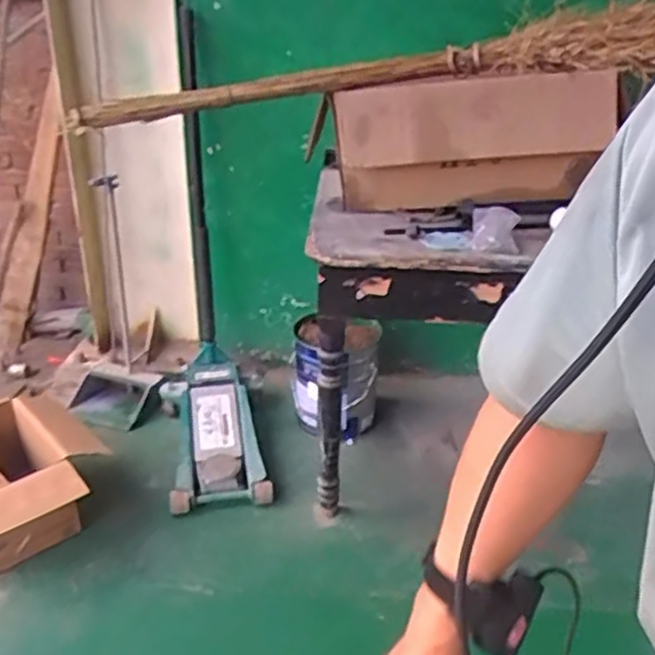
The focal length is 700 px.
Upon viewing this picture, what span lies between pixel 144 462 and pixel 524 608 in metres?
1.771

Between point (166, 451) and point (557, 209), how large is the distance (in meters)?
1.365

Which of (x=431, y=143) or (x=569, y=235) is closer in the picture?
(x=569, y=235)

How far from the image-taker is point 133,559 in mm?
1674

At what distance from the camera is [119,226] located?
2134mm

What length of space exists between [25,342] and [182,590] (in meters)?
1.401

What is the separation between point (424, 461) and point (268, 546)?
532 millimetres

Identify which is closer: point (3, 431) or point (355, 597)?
point (355, 597)

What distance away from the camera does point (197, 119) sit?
6.502 ft

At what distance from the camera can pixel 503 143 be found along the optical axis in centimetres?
163.5

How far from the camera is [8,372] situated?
2497 millimetres

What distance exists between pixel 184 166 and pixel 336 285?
950mm

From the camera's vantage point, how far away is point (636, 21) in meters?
1.627

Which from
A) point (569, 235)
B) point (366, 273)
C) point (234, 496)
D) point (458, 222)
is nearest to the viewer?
point (569, 235)

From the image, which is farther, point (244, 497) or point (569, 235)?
point (244, 497)

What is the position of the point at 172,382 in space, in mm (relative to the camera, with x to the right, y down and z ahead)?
(-496, 175, 2259)

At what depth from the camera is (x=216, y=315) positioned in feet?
7.654

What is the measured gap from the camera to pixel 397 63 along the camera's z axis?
63.44 inches

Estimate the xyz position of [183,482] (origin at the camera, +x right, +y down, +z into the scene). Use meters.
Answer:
(-0.383, 0.411, 1.877)

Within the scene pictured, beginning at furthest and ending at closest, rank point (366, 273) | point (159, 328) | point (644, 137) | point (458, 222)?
point (159, 328) → point (458, 222) → point (366, 273) → point (644, 137)

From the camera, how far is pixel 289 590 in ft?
5.387

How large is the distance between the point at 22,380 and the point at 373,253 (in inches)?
60.76

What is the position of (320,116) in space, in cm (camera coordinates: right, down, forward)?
(-1.8, -51.8, 171.5)
